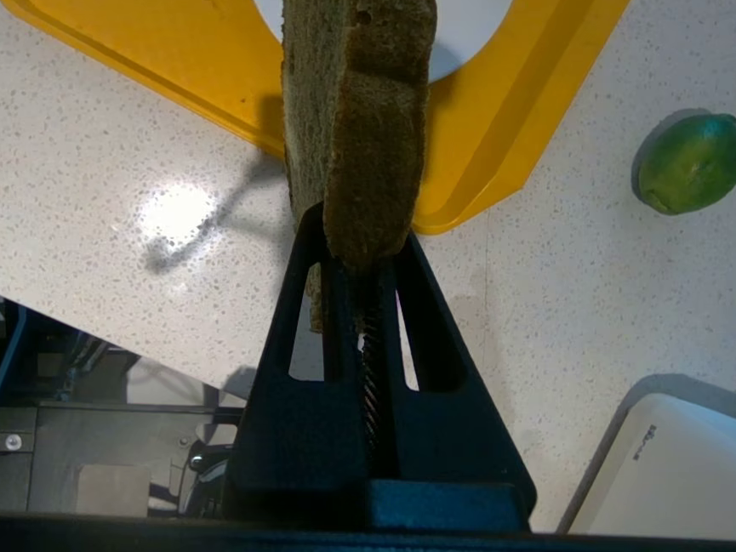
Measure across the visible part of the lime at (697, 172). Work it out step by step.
Actual span: about 6.5 cm
Edges: (668, 128), (716, 200)
Span in the image = sqrt((716 - 668)^2 + (200 - 128)^2) = 87 px
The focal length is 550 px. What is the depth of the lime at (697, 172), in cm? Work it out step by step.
Depth = focal length * actual span / span in the image = 550 * 6.5 / 87 = 41.1 cm
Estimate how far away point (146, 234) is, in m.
0.426
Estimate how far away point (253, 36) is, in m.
0.404
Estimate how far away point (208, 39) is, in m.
0.402
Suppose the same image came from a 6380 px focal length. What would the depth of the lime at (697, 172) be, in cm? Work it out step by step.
Depth = focal length * actual span / span in the image = 6380 * 6.5 / 87 = 476.7 cm
